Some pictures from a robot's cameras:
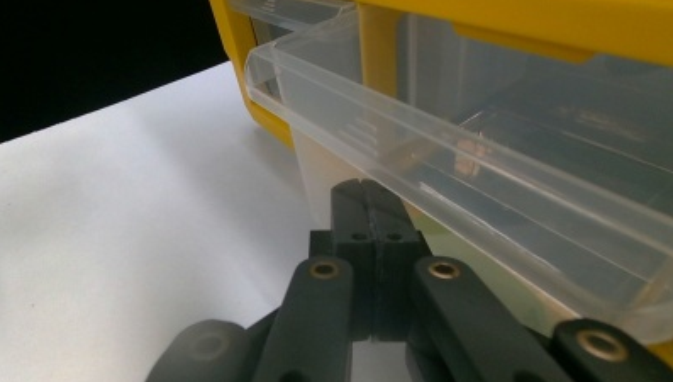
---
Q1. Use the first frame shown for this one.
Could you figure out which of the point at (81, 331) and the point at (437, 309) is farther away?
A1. Depth comparison of the point at (81, 331) and the point at (437, 309): the farther is the point at (81, 331).

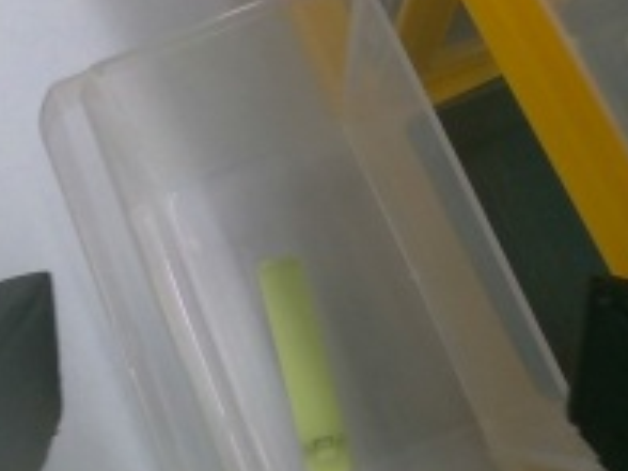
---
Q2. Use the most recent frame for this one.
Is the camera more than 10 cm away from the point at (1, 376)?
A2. No.

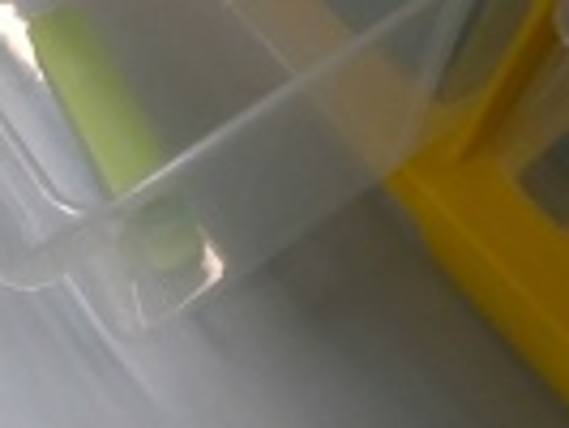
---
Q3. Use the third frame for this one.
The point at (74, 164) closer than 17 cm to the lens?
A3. No.

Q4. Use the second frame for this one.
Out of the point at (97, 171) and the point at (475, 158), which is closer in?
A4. Of the two, the point at (97, 171) and the point at (475, 158), the one nearest the camera is the point at (97, 171).

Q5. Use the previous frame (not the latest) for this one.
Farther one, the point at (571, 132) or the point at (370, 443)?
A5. Depth comparison of the point at (571, 132) and the point at (370, 443): the farther is the point at (370, 443).

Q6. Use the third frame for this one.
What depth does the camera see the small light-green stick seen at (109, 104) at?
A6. In camera coordinates, the small light-green stick seen at (109, 104) has a depth of 19.8 cm.

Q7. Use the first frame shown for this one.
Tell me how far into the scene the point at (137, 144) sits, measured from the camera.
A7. Judging by eye, the point at (137, 144) is 28.7 cm from the camera.

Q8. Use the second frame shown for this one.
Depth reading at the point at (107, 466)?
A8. Looking through the camera, the point at (107, 466) is about 22.3 cm away.

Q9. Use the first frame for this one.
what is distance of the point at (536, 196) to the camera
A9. The point at (536, 196) lies at roughly 6.3 cm from the camera.

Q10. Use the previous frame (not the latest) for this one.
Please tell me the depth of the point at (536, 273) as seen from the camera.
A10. The point at (536, 273) is at a depth of 22.6 cm.

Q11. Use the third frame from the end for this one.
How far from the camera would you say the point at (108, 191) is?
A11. The camera sees the point at (108, 191) at a depth of 24.5 cm.

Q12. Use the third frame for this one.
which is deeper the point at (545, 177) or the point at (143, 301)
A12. Comparing how far the point at (545, 177) and the point at (143, 301) are from the camera, the farther is the point at (545, 177).

